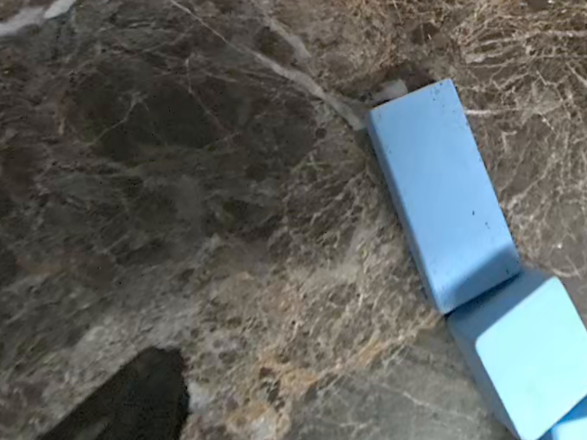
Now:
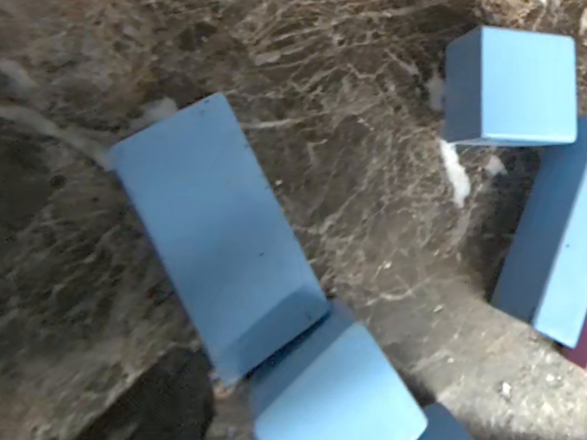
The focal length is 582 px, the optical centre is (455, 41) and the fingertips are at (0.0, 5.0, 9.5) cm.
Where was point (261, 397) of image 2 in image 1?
[469, 327]
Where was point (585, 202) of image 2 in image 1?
out of view
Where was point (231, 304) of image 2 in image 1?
[451, 248]
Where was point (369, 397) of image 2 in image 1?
[563, 338]
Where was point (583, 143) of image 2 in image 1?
out of view
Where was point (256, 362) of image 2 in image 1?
[460, 303]
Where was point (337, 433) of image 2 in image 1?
[538, 362]
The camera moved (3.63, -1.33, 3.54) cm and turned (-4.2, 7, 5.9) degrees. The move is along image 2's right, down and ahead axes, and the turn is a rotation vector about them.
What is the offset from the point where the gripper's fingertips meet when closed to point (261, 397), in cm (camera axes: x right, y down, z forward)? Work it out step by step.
Match in image 1: (469, 327)
Lens distortion: small
Without the rotation = (469, 327) rotated by (4.2, -7, -5.9) degrees = (425, 277)
Shift in x = 425 - 261 = 164 px
Pixels from centre = 425 - 455 = -30 px
Depth = (focal length * move right - pixels from centre * move ahead) / shift = (582 * 3.63 - (-30) * 3.54) / 164 = (2112.66 - (-106.2)) / 164 = 2218.86 / 164 = 13.5 cm
Right of the camera: about -4.5 cm
Down from the camera: about 7.8 cm
From the fingertips = (right, down, depth) - fingertips = (-4.5, 7.8, 13.5) - (0.0, 5.0, 9.5) = (-4.5, 2.8, 4.0) cm
Would the fingertips close on that exact spot? no
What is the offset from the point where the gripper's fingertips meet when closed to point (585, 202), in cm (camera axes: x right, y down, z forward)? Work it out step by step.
Match in image 1: out of view, so can't triangulate
Depth by eye: about 16.3 cm
Right of the camera: about 3.7 cm
Down from the camera: about 4.2 cm
From the fingertips = (right, down, depth) - fingertips = (3.7, 4.2, 16.3) - (0.0, 5.0, 9.5) = (3.7, -0.8, 6.8) cm
Would the fingertips close on that exact spot? no
